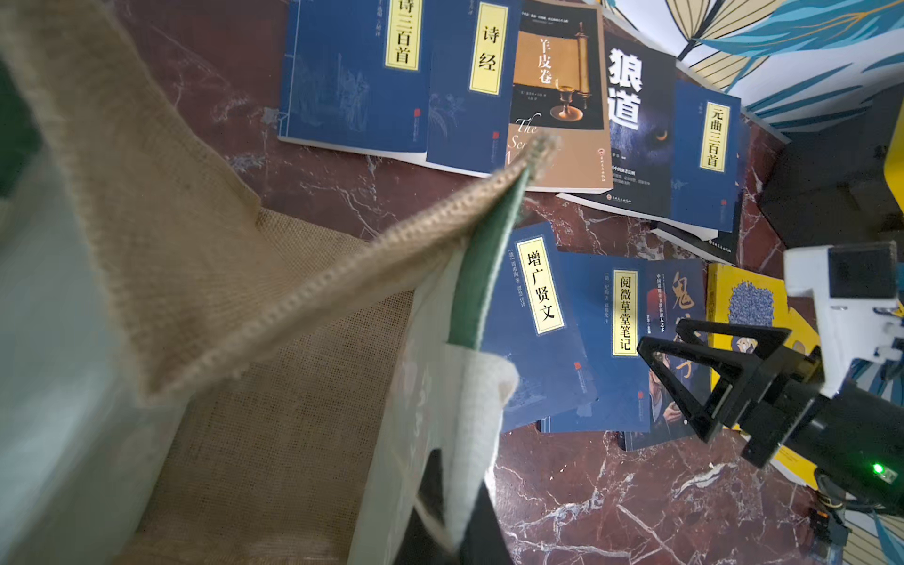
**In 'from the camera, the dark book located at <673, 279> is on the ___ of the blue book located at <368, 100>', which option is incorrect, left or right?**
left

**To tow the dark book located at <673, 279> farther from the navy book located at <532, 332>, which way should the robot drag it, left or right?**
right

**In the camera image, which side of the blue book located at <368, 100>, left or right, is the one nearer the gripper?**
right

